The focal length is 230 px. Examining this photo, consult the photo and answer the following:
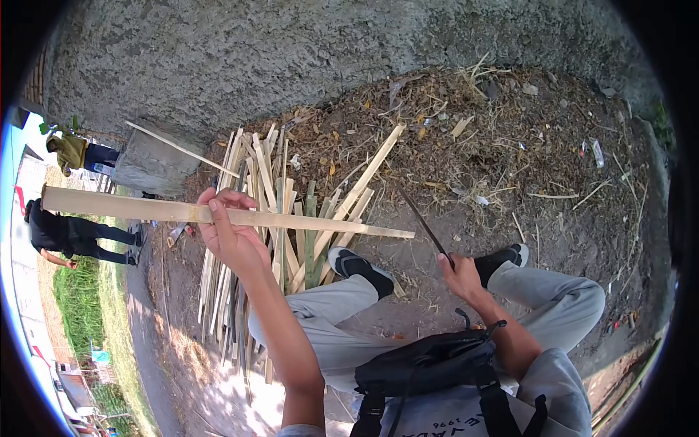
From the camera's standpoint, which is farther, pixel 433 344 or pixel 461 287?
pixel 461 287

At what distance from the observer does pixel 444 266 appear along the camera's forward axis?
1.465ft

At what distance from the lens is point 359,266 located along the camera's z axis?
2.477ft

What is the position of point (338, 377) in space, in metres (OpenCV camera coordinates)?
(-0.007, 0.352, 0.409)

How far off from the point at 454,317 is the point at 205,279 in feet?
4.12

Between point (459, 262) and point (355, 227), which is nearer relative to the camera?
point (459, 262)

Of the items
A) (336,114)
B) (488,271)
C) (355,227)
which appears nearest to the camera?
(355,227)

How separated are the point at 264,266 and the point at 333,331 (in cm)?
23.0

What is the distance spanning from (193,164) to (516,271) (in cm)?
164.3

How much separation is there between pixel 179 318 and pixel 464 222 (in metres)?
1.95

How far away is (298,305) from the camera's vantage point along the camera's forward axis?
509 mm

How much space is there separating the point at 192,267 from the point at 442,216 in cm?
150.7

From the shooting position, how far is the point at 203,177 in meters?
1.17

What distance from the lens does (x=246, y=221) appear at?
0.31 meters

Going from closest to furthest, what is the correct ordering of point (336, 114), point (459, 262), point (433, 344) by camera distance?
point (433, 344) → point (459, 262) → point (336, 114)

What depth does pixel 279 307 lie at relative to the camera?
0.32 meters

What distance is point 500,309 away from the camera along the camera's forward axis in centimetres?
34.8

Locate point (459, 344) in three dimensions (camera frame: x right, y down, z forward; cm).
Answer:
(17.3, 18.6, 26.1)

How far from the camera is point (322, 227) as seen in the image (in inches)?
16.97

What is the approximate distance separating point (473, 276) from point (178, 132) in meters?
1.55

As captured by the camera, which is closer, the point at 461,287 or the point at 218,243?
the point at 218,243

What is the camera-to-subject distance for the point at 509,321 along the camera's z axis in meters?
0.33

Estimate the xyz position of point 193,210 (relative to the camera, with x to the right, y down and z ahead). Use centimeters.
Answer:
(-18.8, -1.1, 24.0)
